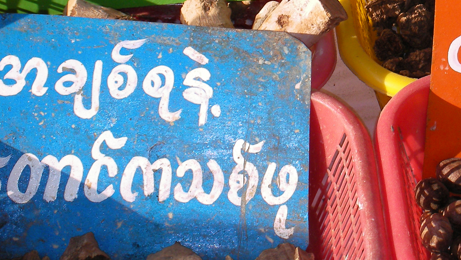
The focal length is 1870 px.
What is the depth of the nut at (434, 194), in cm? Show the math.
Endpoints: (414, 194), (449, 194)
Actual span ≈ 2.3 cm
Span in the image = 449 − 414 = 35 px
Distance = focal length × actual span ÷ span in the image = 1870 × 2.3 ÷ 35 = 122.9 cm
